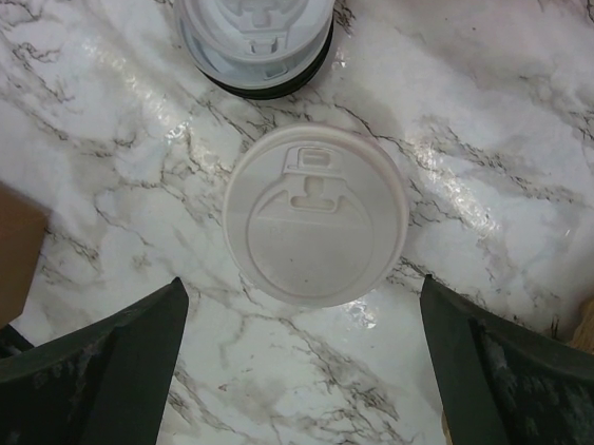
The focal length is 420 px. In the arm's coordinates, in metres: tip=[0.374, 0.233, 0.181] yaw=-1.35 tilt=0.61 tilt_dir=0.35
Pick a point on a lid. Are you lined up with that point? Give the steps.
Lid: pixel (314, 211)
Spot straight below the gripper: (315, 252)
Offset right in the image ≈ 0.000 m
Offset up in the image ≈ 0.019 m
Image right, in the arm's axes = (cos(yaw), sin(yaw)) = (cos(-1.35), sin(-1.35)) = (0.219, -0.976)
Image up, in the arm's axes = (-sin(yaw), cos(yaw)) = (0.976, 0.219)
Move = offset right × image right + offset up × image up = 0.000 × (0.219, -0.976) + 0.019 × (0.976, 0.219) = (0.019, 0.004) m
New position = tip + move = (0.374, 0.233) + (0.019, 0.004) = (0.393, 0.237) m
Distance to move = √(0.019² + 0.004²) = 0.019 m
Lined up (within 0.02 m)? 0.019 < 0.02, so yes
